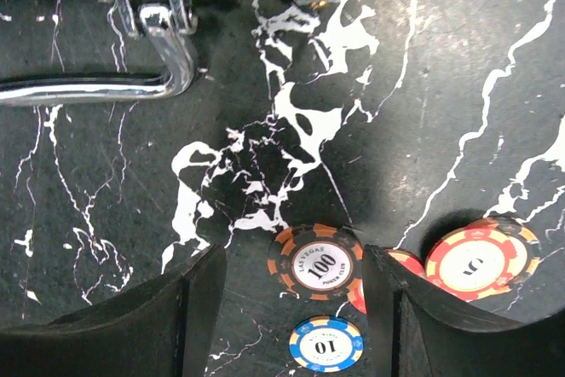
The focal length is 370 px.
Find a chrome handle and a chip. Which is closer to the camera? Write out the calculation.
Chrome handle: pixel (67, 89), depth ≈ 13.3 cm
Chip: pixel (326, 340), depth ≈ 19.7 cm
Comparison: 13.3 < 19.7
Closer to the camera: chrome handle
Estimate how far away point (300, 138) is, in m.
0.149
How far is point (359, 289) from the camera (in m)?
0.180
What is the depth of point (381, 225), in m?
0.167
